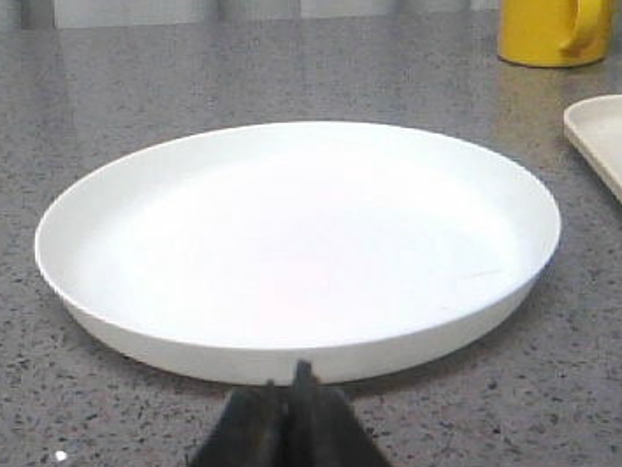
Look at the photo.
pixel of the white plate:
column 299, row 243
